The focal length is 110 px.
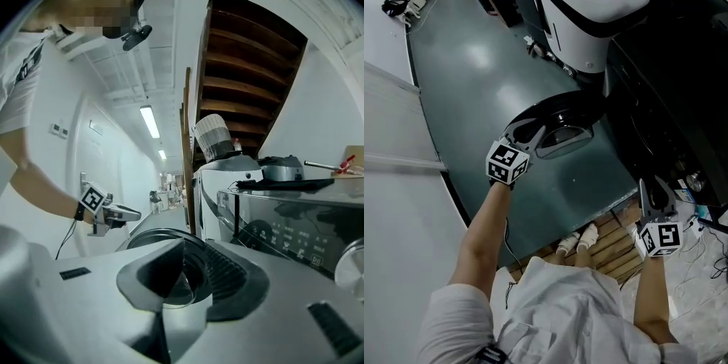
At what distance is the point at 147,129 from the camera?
9.093 feet

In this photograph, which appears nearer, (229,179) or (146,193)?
(229,179)

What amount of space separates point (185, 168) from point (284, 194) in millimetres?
1690

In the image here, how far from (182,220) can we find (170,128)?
2494mm

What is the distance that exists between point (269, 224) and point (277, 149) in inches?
72.65

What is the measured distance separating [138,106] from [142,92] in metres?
0.65

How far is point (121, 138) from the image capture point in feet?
6.62

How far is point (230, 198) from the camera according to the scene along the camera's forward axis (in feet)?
1.06

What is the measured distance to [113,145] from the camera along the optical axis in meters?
1.72

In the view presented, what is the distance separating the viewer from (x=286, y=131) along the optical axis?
107.4cm

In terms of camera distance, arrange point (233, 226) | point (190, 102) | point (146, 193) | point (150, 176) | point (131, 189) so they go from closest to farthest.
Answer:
1. point (233, 226)
2. point (190, 102)
3. point (131, 189)
4. point (146, 193)
5. point (150, 176)

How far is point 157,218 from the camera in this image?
10.245ft

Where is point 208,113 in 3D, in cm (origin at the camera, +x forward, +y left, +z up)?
(120.0, -31.0, 86.5)

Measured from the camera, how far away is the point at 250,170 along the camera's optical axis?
73.7cm

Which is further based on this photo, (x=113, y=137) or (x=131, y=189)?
(x=131, y=189)

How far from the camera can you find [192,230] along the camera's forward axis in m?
1.82

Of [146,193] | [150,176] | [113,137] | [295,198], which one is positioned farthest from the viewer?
[150,176]

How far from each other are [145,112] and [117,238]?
2.15 m

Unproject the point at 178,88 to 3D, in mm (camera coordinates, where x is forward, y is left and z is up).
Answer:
(1358, 96, 1408)

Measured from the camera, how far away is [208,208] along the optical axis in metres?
0.84

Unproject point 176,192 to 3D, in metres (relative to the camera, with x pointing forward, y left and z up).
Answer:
(4.229, 0.215, -0.436)

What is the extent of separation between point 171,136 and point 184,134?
5.200 feet

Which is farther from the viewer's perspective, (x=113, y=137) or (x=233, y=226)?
(x=113, y=137)
